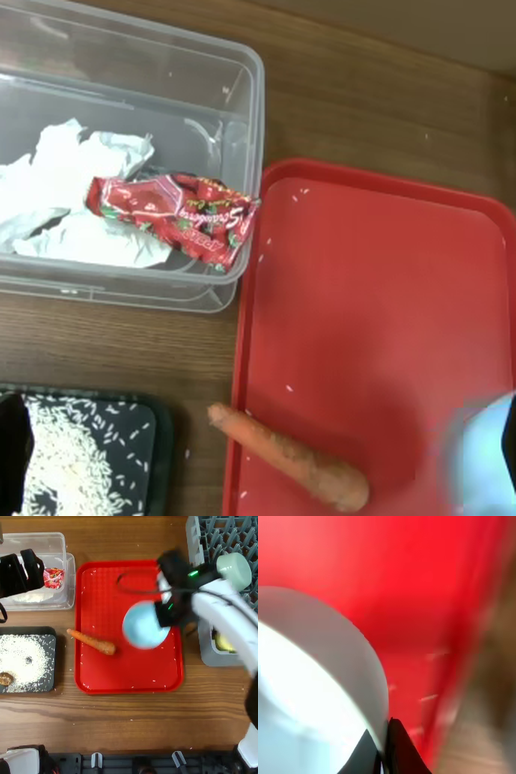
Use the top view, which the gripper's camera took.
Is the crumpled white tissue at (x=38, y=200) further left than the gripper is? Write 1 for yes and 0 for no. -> 1
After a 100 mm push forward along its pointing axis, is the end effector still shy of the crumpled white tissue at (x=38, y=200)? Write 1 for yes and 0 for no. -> 1
